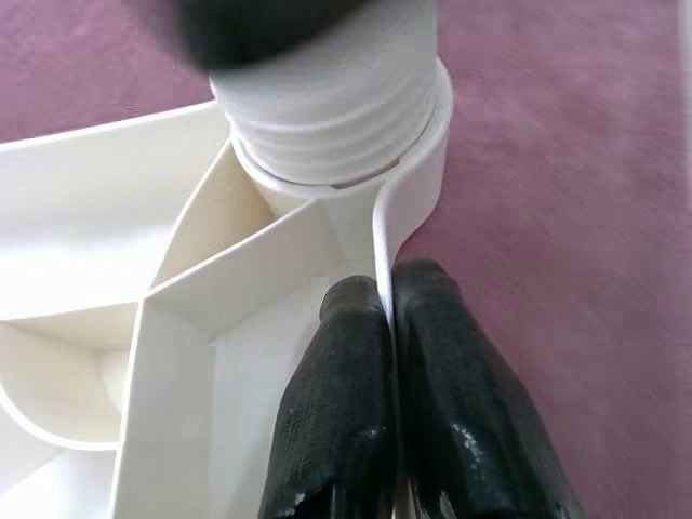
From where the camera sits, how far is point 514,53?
166 mm

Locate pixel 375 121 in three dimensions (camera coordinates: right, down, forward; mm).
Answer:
(6, -31, 99)

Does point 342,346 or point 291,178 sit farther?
point 291,178

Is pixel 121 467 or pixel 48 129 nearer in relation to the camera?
pixel 121 467

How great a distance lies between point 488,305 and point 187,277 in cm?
8.6

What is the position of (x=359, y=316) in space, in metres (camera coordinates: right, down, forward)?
(0.001, 0.009, 0.072)

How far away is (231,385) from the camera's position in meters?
0.143

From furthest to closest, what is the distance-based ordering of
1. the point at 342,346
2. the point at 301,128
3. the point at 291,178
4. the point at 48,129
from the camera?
the point at 48,129, the point at 291,178, the point at 301,128, the point at 342,346

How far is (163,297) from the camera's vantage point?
0.129 m

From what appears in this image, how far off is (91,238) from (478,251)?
0.532 ft

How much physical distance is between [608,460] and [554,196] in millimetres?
76

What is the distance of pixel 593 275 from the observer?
12.6 cm

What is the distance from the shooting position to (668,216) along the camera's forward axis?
5.05 inches

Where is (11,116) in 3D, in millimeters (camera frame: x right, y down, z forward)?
(-174, -73, 225)

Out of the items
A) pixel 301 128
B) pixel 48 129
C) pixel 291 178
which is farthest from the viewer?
pixel 48 129

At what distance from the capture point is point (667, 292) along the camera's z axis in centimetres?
12.0

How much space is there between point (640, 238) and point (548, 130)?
0.047 m

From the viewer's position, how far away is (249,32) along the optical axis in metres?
0.083

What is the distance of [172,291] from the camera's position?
0.127m

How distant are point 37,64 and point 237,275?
0.211 m

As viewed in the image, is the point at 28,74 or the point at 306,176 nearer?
the point at 306,176

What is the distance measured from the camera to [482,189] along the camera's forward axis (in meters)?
0.145

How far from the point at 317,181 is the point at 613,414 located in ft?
0.315
